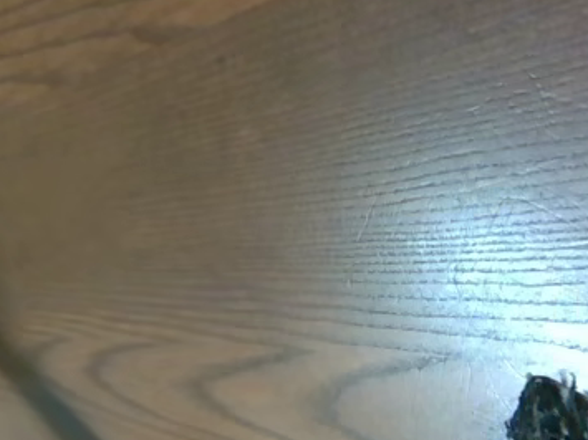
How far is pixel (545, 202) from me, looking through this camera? Approximately 21.9 cm
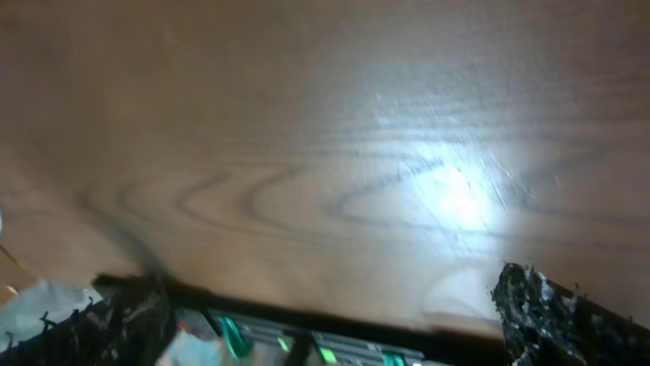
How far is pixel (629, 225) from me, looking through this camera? Approximately 19.9 cm
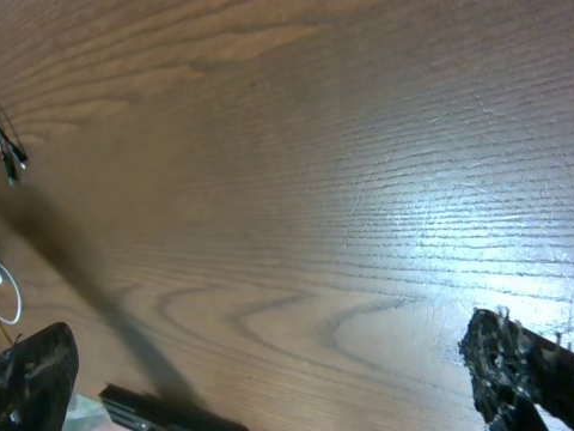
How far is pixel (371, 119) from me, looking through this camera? Approximately 22.8 cm
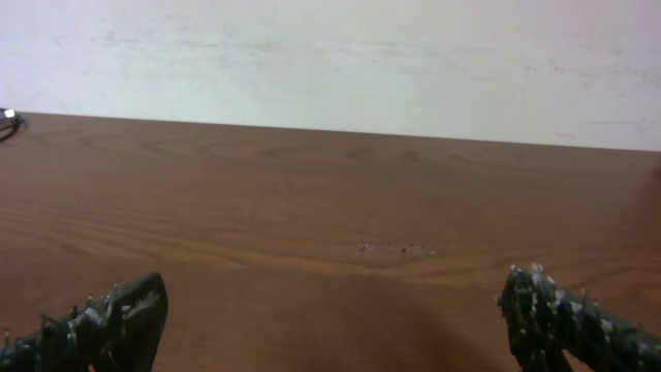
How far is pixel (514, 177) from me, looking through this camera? Approximately 49.3 cm
